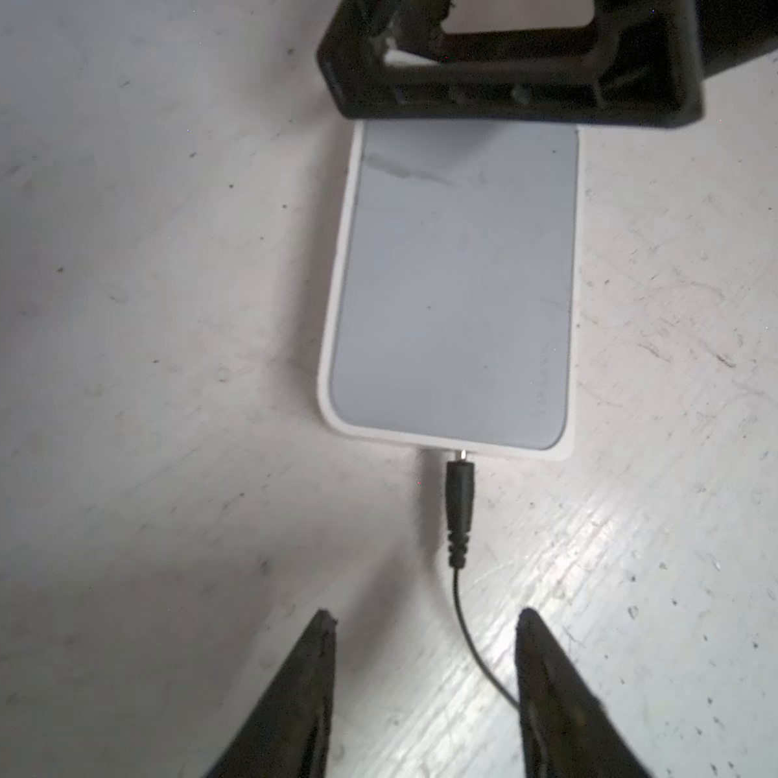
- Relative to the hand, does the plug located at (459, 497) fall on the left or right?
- Right
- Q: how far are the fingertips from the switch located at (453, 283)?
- 8.0 centimeters
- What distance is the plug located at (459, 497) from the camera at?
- 12.2 centimeters
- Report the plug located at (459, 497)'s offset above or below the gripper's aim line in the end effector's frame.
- Up 0.6 centimeters
